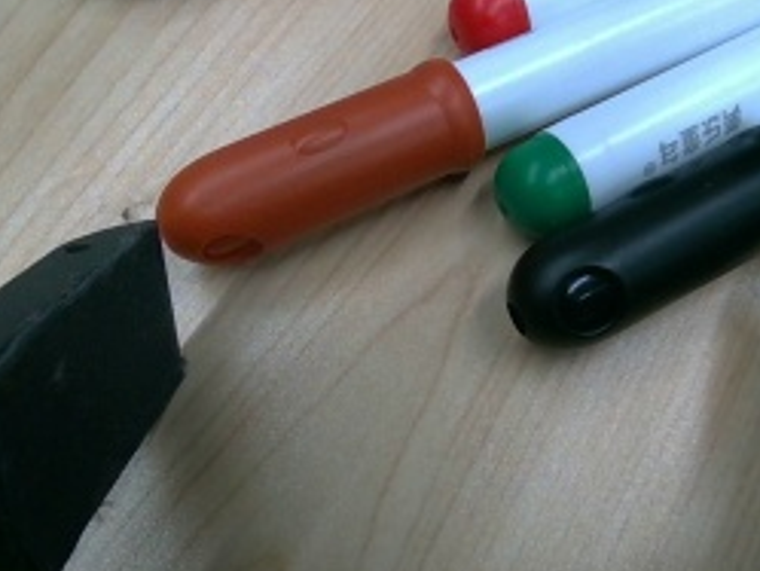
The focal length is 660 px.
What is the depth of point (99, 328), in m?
0.07
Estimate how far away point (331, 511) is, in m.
0.09
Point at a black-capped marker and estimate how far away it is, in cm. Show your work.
Pixel: (676, 230)
Endpoints: (642, 189), (693, 286)
Size in pixels = sqrt((693 - 642)^2 + (286 - 189)^2) = 110 px
True size: about 1.5 cm
Distance from the camera = focal length * true size / size in pixels = 660 * 1.5 / 110 = 9.0 cm
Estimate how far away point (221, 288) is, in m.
0.10
